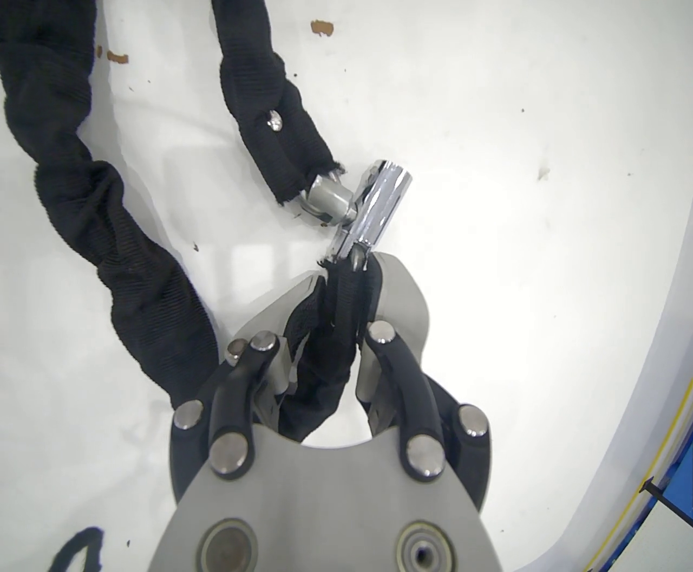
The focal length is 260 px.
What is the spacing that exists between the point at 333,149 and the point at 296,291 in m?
0.064

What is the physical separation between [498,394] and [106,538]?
270 millimetres

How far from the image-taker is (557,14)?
120mm

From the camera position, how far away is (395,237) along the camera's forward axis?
131 mm

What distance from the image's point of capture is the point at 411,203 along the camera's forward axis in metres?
0.128

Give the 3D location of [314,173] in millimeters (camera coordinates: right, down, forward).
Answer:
(-11, -41, 100)

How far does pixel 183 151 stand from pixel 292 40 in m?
0.061

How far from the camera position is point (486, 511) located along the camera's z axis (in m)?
0.226

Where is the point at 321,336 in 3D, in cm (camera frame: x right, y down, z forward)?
(-1.0, 2.5, 11.3)

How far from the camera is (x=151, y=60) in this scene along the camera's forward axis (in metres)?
0.088

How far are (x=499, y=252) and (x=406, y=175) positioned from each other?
8.0 centimetres

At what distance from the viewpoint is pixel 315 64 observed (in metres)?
0.101

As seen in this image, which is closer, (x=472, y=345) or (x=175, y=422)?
(x=175, y=422)

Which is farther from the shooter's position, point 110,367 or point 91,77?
point 110,367

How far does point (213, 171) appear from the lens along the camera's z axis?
0.339 ft

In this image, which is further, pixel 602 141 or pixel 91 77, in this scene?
pixel 602 141

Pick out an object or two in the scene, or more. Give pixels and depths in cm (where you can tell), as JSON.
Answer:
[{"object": "chrome lock cylinder", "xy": [381, 206], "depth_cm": 11.1}, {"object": "black fabric-sleeved chain", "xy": [146, 293]}]

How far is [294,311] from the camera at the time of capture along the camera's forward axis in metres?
0.103
